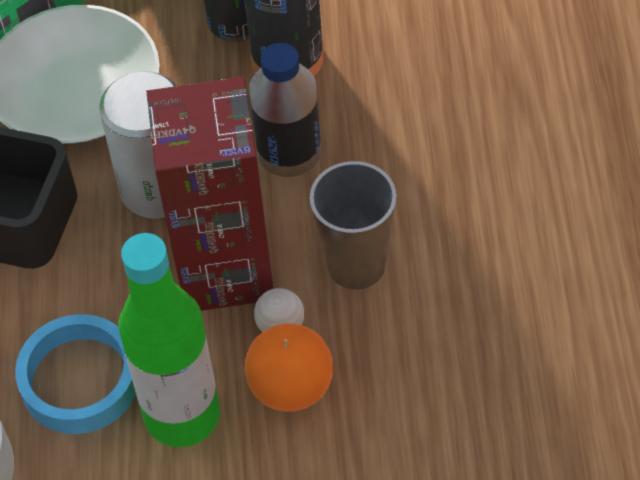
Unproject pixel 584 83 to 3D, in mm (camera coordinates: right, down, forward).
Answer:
(230, -136, 1541)

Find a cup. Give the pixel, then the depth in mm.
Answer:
[354, 208], 1424 mm

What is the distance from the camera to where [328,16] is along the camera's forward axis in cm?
159.6

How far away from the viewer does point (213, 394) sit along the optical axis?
52.82 inches

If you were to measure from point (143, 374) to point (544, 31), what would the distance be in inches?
20.64

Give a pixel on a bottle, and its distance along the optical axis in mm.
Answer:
(166,348), 1245 mm

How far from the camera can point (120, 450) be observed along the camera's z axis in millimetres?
1366

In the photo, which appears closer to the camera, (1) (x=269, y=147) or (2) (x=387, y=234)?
(2) (x=387, y=234)

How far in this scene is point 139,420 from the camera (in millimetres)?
1380

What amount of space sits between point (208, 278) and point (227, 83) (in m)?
0.171

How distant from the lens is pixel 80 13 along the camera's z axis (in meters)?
1.576

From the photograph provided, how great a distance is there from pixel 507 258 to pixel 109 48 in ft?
1.338

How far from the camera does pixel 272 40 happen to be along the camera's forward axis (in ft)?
4.933

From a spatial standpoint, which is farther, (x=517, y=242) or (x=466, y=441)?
(x=517, y=242)

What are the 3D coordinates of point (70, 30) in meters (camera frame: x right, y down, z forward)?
(-0.222, -0.187, 1.580)

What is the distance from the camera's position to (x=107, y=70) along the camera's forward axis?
61.73 inches

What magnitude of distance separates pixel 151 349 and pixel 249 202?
0.142m

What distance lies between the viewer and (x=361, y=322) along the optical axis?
1419 millimetres
